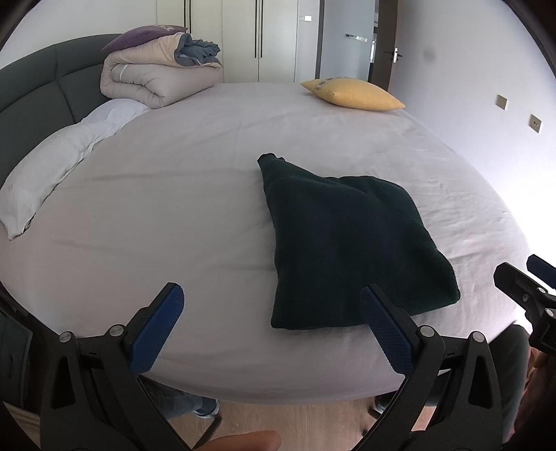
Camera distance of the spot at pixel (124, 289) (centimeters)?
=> 23.2cm
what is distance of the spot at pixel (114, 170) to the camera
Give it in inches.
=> 18.0in
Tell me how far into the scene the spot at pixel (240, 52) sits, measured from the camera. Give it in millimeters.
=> 1788mm
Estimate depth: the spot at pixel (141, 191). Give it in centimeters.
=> 38.6cm
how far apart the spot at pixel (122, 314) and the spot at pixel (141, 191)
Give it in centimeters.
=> 26.9cm
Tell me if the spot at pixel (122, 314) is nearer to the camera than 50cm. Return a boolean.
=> True
